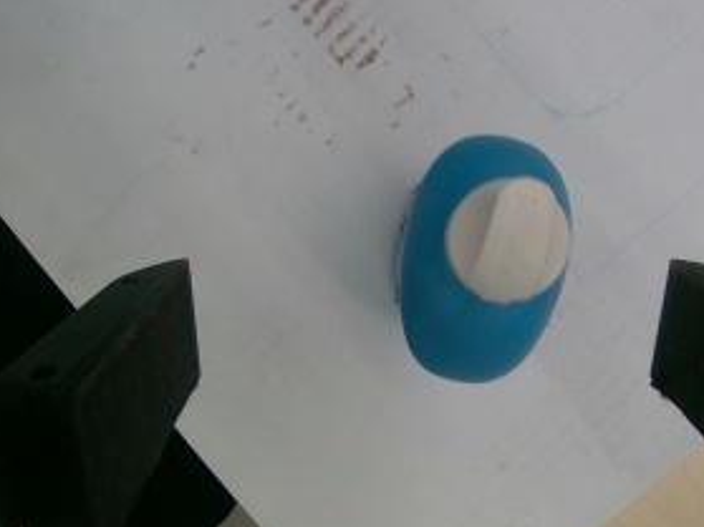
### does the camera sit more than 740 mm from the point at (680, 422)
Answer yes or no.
no

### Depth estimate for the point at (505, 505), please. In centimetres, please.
33.6 cm

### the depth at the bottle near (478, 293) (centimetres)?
15.0 cm

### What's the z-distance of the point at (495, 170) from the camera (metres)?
0.163 m

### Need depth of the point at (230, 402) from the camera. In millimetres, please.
347 mm

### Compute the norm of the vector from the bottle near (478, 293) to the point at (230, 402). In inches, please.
9.4 in

